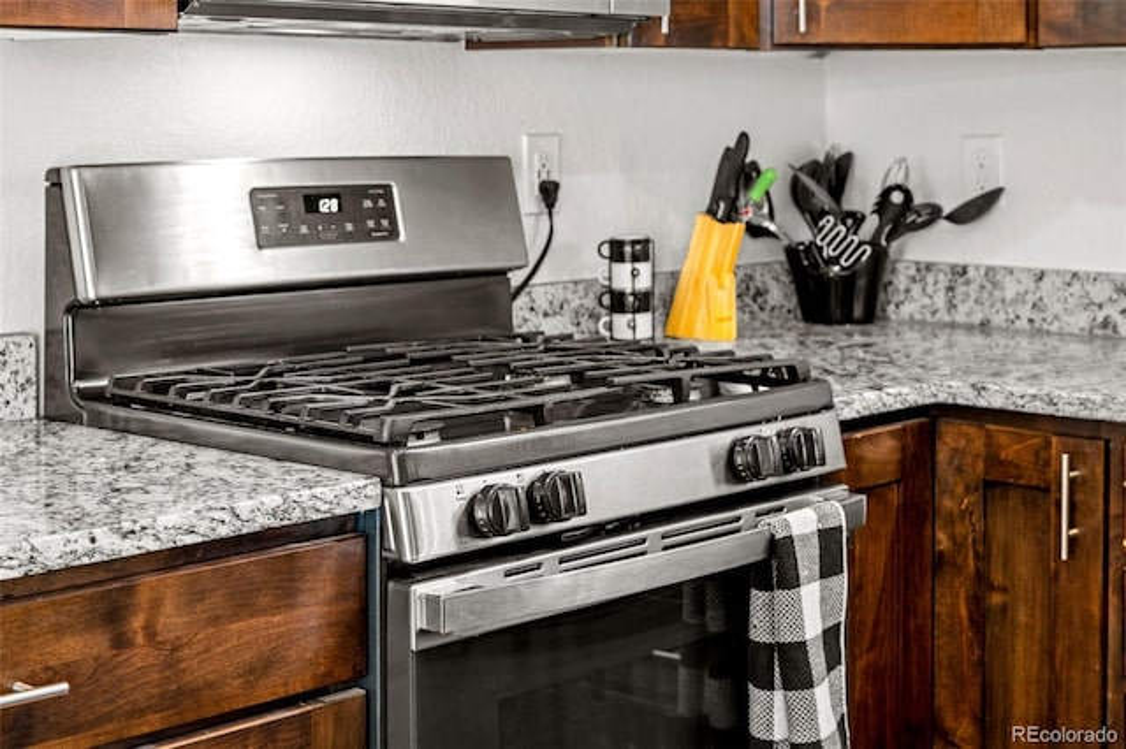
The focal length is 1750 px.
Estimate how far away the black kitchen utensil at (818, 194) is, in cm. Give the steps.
Endpoints: (788, 165), (842, 213)
Actual size ~ 12.4 cm
Size in pixels = sqrt((842 - 788)**2 + (213 - 165)**2) = 72 px
Distance = focal length * actual size / size in pixels = 1750 * 12.4 / 72 = 301.4 cm
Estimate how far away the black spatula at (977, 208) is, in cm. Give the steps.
Endpoints: (944, 220), (1005, 188)
Actual size ~ 11.6 cm
Size in pixels = sqrt((1005 - 944)**2 + (220 - 188)**2) = 69 px
Distance = focal length * actual size / size in pixels = 1750 * 11.6 / 69 = 294.2 cm
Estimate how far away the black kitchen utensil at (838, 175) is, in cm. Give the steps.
Endpoints: (850, 151), (835, 203)
Actual size ~ 9.8 cm
Size in pixels = sqrt((850 - 835)**2 + (203 - 151)**2) = 54 px
Distance = focal length * actual size / size in pixels = 1750 * 9.8 / 54 = 317.6 cm
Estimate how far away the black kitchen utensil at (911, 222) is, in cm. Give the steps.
Endpoints: (886, 236), (944, 212)
Actual size ~ 10.7 cm
Size in pixels = sqrt((944 - 886)**2 + (236 - 212)**2) = 63 px
Distance = focal length * actual size / size in pixels = 1750 * 10.7 / 63 = 297.2 cm
